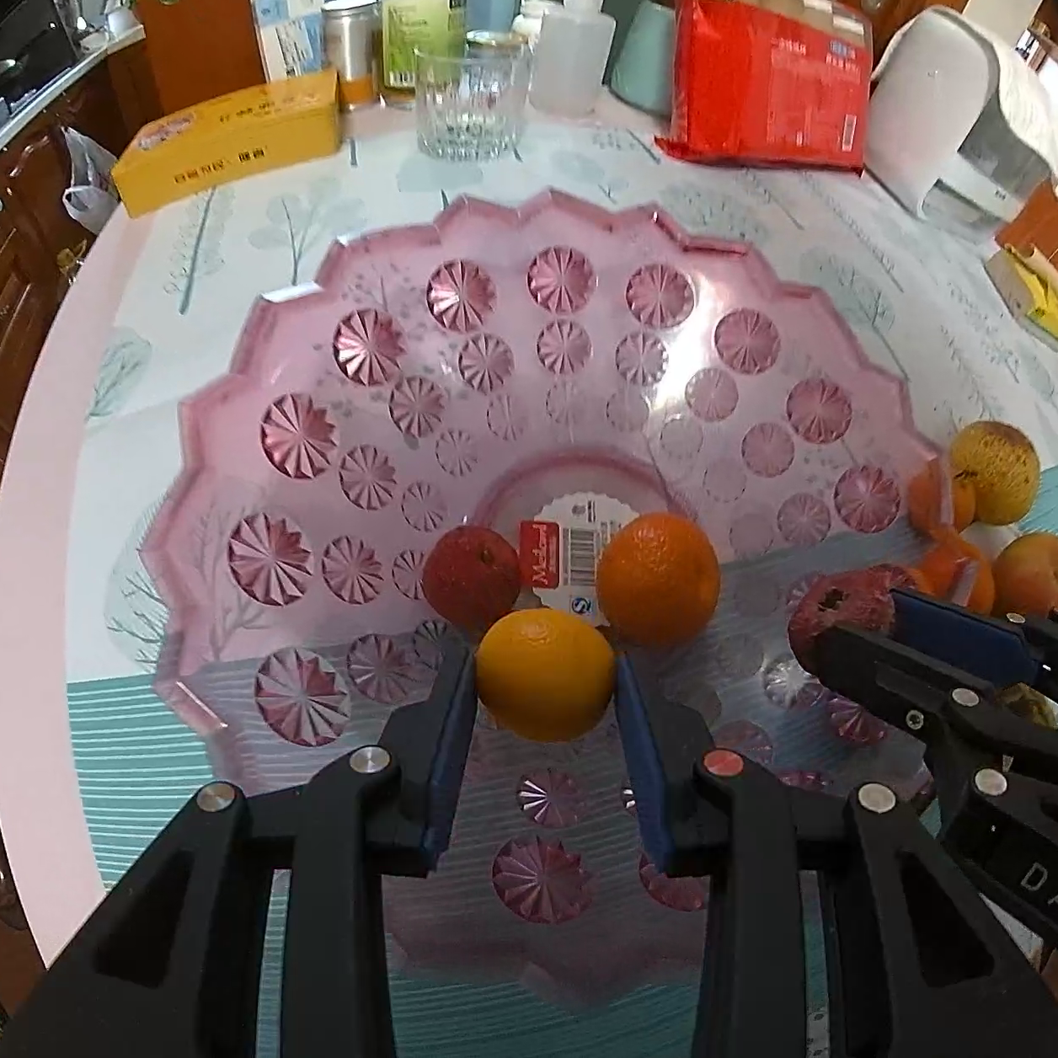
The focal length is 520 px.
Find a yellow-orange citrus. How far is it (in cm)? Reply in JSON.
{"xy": [547, 673], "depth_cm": 11.3}
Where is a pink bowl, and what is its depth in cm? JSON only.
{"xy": [220, 435], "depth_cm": 13.6}
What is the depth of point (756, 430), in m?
0.21
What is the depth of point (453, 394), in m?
0.20
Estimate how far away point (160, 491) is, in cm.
18.7
